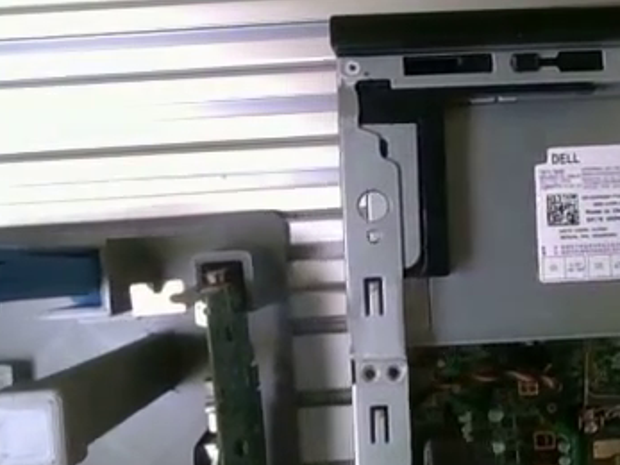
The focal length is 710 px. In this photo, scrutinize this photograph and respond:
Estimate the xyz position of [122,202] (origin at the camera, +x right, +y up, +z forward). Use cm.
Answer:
(-9.9, 1.6, 39.6)

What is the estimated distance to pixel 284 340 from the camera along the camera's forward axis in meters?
0.38

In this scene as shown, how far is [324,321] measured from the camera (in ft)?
1.25

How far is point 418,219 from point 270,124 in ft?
0.63

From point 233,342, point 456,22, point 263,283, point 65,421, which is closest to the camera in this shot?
point 456,22

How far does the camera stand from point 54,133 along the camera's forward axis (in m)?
0.40

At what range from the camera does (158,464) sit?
385mm

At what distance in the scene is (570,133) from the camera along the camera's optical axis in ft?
0.71

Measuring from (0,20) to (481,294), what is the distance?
317 millimetres

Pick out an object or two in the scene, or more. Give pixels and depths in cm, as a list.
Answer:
- ram [234,408]: 32.5 cm

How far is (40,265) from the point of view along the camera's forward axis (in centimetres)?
30.8

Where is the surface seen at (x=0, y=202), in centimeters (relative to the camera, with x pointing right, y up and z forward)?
(-16.5, 1.6, 40.6)

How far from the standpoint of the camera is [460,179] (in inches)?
8.64

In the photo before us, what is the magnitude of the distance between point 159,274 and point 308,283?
78 mm

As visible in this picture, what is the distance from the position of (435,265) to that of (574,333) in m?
0.05

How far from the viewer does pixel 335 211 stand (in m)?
0.38

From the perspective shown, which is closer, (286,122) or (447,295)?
(447,295)

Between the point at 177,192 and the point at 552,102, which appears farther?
the point at 177,192
